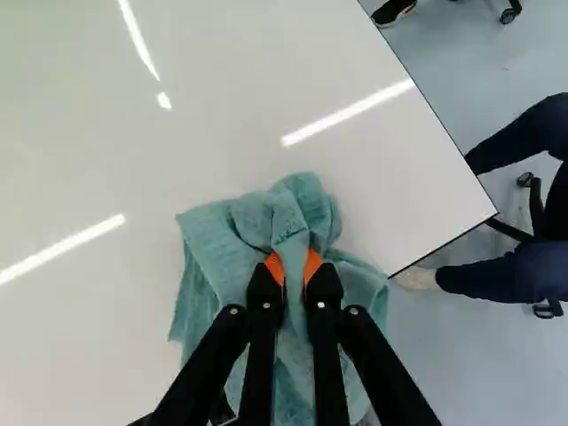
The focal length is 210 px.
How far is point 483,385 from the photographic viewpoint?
940 millimetres

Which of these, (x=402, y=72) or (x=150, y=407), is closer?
(x=150, y=407)

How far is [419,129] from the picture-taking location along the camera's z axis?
0.779ft

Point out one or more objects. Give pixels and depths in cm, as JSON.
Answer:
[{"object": "towel", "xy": [240, 231], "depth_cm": 16.1}]

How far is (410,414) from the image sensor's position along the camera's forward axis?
0.078m

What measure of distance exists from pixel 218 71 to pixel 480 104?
4.953 feet

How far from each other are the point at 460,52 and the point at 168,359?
1.818 meters

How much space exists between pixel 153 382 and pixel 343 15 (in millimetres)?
449

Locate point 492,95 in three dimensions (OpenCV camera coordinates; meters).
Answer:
(1.113, -0.700, 1.147)

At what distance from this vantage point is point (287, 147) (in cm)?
22.9

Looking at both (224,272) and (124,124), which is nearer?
(224,272)

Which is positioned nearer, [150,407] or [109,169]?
[150,407]

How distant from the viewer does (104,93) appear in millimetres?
229

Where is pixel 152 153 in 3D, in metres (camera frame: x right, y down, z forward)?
(-0.147, -0.071, 0.223)

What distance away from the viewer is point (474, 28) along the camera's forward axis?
3.936ft

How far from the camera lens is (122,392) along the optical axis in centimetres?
19.2

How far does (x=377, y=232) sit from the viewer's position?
8.70 inches

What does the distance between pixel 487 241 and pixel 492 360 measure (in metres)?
0.551
